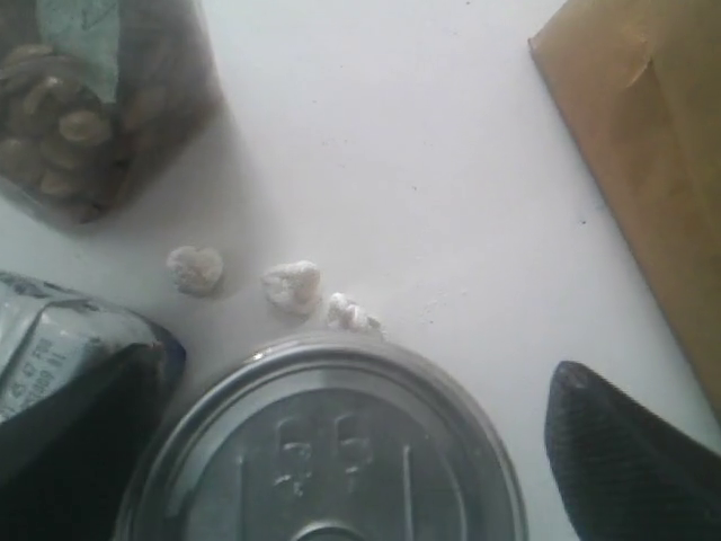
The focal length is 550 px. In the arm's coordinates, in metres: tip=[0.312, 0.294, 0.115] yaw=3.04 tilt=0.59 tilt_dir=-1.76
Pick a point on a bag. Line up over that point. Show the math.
Bag: at (108, 81)
Going straight down, the gripper lands at: (356, 394)
Offset right in the picture ≈ -0.083 m
Offset up in the picture ≈ 0.101 m
Picture right, in the arm's axes = (cos(yaw), sin(yaw)) = (cos(3.04), sin(3.04)) = (-0.995, 0.101)
Picture up, in the arm's axes = (-sin(yaw), cos(yaw)) = (-0.101, -0.995)
Move = offset right * picture right + offset up * picture up = -0.083 * (-0.995, 0.101) + 0.101 * (-0.101, -0.995) = (0.072, -0.109) m
Target = tip + move = (0.312, 0.294) + (0.072, -0.109) = (0.384, 0.185) m
Distance to move = sqrt(0.072^2 + (-0.109)^2) = 0.131 m
Already lined up (within 0.02 m)? 0.131 >= 0.02, so no
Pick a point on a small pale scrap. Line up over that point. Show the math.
Small pale scrap: at (196, 267)
Going straight down, the gripper lands at: (356, 394)
Offset right in the picture ≈ -0.057 m
Offset up in the picture ≈ 0.045 m
Picture right, in the arm's axes = (cos(yaw), sin(yaw)) = (cos(3.04), sin(3.04)) = (-0.995, 0.101)
Picture up, in the arm's axes = (-sin(yaw), cos(yaw)) = (-0.101, -0.995)
Move = offset right * picture right + offset up * picture up = -0.057 * (-0.995, 0.101) + 0.045 * (-0.101, -0.995) = (0.052, -0.051) m
Target = tip + move = (0.312, 0.294) + (0.052, -0.051) = (0.364, 0.243) m
Distance to move = sqrt(0.052^2 + (-0.051)^2) = 0.073 m
Already lined up (within 0.02 m)? 0.073 >= 0.02, so no
